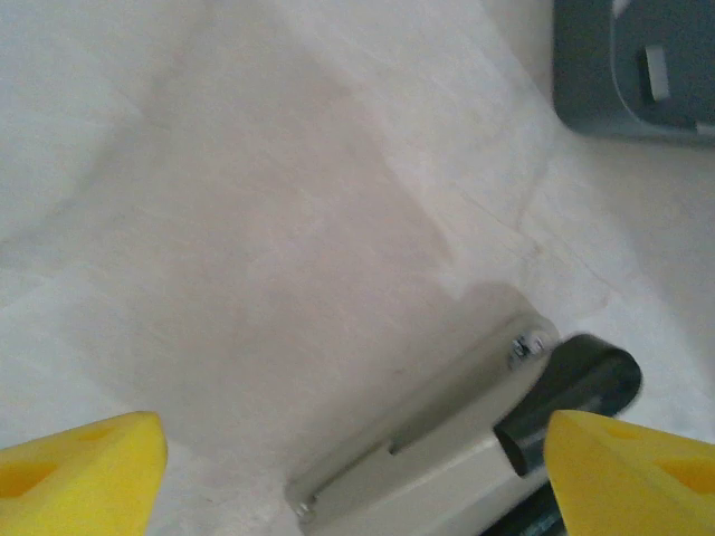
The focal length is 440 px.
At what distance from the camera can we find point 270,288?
0.186 m

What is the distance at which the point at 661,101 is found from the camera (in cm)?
24.5

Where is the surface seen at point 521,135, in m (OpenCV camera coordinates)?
(0.086, -0.068, 0.221)

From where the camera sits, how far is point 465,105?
0.210 meters

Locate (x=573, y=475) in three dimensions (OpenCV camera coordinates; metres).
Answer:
(0.042, 0.039, 0.082)

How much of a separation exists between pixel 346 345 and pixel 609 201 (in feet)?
0.545

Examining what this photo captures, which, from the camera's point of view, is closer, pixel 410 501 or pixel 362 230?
pixel 410 501

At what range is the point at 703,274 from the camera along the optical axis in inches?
10.37

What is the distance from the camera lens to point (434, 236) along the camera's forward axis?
0.208m

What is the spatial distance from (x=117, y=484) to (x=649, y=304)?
0.276 metres

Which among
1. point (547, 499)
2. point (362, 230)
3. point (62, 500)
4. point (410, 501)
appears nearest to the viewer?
point (62, 500)

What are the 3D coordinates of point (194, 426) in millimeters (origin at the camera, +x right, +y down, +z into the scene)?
(-64, 64, 178)

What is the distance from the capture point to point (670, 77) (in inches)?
9.77

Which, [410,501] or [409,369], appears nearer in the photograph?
[410,501]

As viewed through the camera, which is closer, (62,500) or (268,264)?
(62,500)

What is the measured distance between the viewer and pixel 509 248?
0.221 metres

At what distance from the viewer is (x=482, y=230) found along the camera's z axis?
0.707 ft

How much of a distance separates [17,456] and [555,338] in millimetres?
217

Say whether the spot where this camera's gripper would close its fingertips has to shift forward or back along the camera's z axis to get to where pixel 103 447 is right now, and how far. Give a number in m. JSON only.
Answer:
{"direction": "back", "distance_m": 0.020}

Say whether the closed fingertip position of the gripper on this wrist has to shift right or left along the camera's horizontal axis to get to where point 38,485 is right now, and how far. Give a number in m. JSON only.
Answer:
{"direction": "left", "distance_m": 0.045}

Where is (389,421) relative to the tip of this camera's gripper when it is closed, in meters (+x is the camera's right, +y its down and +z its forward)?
(0.017, 0.036, 0.111)

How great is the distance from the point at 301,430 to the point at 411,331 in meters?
0.067

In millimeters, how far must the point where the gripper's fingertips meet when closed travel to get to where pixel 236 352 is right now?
102

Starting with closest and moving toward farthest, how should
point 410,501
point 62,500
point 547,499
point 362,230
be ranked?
point 62,500, point 410,501, point 362,230, point 547,499

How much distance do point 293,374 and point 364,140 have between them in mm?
108

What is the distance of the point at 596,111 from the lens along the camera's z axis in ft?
0.647

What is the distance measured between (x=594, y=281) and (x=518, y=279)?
0.164 ft
